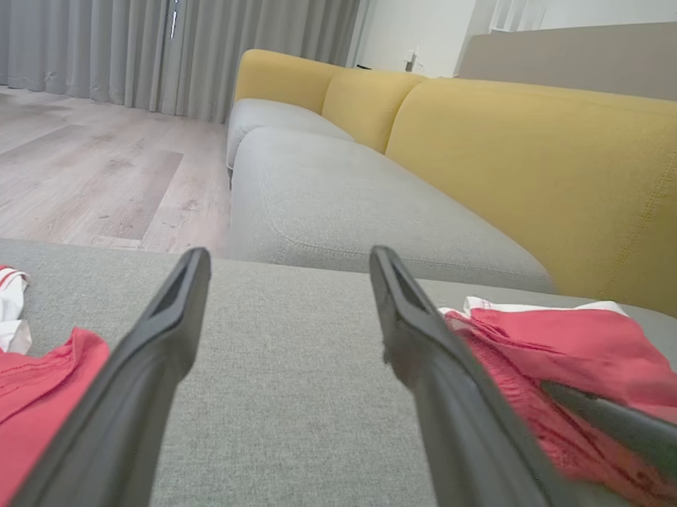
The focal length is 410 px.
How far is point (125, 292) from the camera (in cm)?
34.1
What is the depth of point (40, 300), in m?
0.310
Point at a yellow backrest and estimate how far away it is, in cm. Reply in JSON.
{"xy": [626, 182], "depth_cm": 68.5}
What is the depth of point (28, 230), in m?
1.157
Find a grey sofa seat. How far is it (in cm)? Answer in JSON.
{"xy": [329, 200], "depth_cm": 77.8}
